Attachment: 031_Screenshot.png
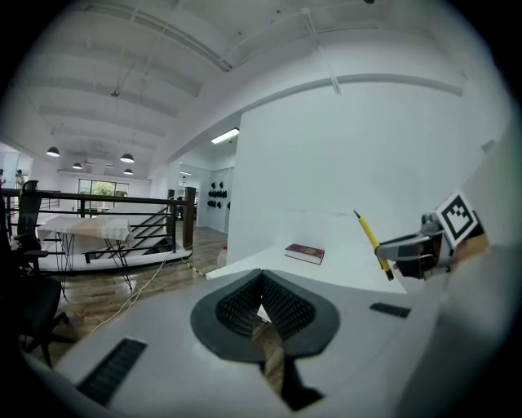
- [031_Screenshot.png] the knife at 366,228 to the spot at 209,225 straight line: 5.5 m
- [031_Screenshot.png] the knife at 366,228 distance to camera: 0.2 m
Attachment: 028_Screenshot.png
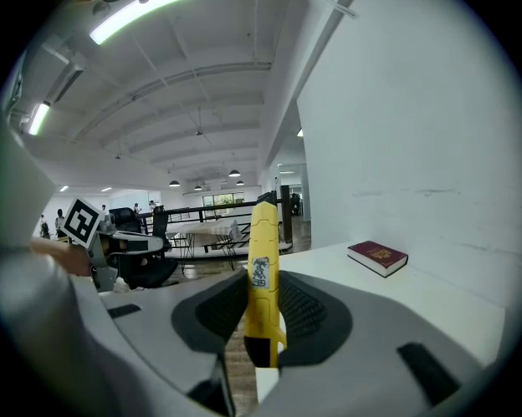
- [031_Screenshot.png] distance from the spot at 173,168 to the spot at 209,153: 1.6 m
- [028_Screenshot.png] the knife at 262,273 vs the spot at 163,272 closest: the knife at 262,273
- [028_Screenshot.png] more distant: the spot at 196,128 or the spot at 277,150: the spot at 196,128
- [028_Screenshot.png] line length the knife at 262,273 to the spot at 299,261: 0.5 m
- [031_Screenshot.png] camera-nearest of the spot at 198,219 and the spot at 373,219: the spot at 373,219
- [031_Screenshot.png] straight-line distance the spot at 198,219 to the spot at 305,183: 5.0 m
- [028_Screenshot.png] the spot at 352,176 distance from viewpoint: 0.6 m
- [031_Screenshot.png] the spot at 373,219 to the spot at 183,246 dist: 2.7 m
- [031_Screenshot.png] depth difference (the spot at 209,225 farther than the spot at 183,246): 3.0 m
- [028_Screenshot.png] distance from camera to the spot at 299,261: 0.6 m
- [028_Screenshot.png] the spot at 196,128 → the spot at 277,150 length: 3.2 m
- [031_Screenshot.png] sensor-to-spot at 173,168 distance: 3.7 m
